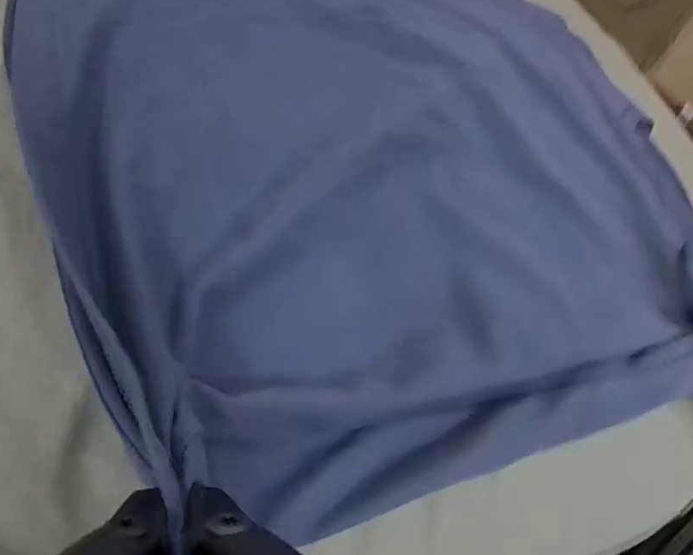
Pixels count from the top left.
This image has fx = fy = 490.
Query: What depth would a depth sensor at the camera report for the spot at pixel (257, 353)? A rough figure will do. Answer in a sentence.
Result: Measured from the camera, the spot at pixel (257, 353) is 0.18 m away.
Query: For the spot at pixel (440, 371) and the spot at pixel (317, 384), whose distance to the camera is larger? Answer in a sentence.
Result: Comparing how far the spot at pixel (440, 371) and the spot at pixel (317, 384) are from the camera, the farther is the spot at pixel (440, 371).
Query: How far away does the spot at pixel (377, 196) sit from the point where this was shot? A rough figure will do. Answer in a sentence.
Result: In camera coordinates, the spot at pixel (377, 196) has a depth of 0.24 m.
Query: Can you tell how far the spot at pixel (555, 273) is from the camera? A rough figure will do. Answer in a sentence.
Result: The distance from the camera to the spot at pixel (555, 273) is 0.29 m.
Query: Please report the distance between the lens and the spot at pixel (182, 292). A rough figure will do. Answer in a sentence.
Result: The distance between the lens and the spot at pixel (182, 292) is 0.18 m.
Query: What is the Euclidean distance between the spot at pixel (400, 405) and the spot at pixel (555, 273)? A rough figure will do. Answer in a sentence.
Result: The spot at pixel (555, 273) lies at a distance from the spot at pixel (400, 405) of about 0.14 m.
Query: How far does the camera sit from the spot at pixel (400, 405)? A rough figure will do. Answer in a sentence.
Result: The distance between the lens and the spot at pixel (400, 405) is 0.20 m.
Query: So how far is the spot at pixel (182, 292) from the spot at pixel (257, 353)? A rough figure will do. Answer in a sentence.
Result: The distance separating the spot at pixel (182, 292) and the spot at pixel (257, 353) is roughly 0.04 m.
